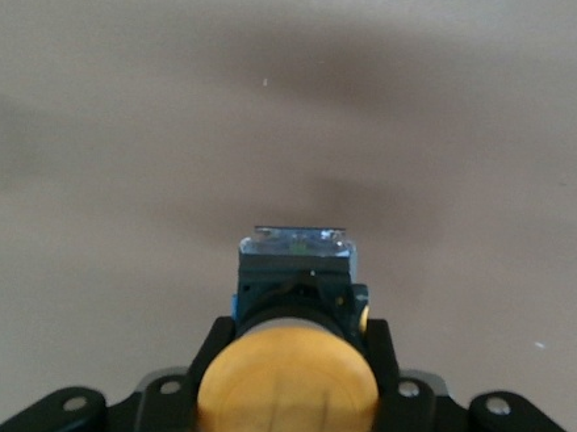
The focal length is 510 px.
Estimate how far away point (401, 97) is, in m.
0.265
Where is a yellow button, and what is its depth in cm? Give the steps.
Position in the image: (287, 395)
Edge pixels: (197, 402), (376, 402)
Size in the image = 376 - 197 = 179 px
Real size ~ 3.9 cm
Depth = focal length * real size / size in the image = 510 * 3.9 / 179 = 11.1 cm
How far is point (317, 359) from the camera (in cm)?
10.9
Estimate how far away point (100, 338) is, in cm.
31.5
